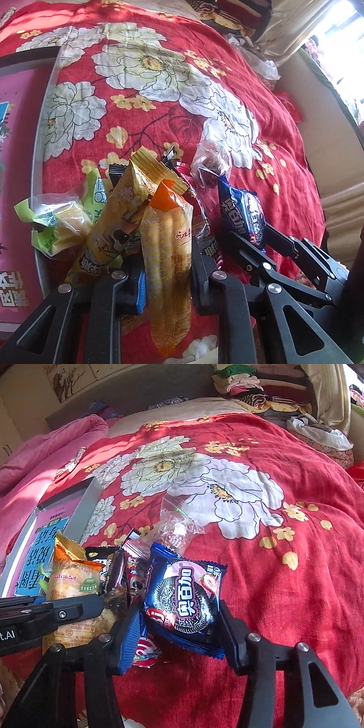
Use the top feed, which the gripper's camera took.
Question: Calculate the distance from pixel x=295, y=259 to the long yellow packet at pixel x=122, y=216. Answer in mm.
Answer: 164 mm

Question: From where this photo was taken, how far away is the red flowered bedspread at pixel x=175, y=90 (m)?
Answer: 0.214 m

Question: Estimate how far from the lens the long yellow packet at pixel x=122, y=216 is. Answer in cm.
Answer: 8.6 cm

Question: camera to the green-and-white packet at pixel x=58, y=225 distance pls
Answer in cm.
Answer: 8.9 cm

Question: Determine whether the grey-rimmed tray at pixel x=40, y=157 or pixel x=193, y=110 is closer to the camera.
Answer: the grey-rimmed tray at pixel x=40, y=157

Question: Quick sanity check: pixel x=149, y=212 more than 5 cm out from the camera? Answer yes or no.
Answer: yes

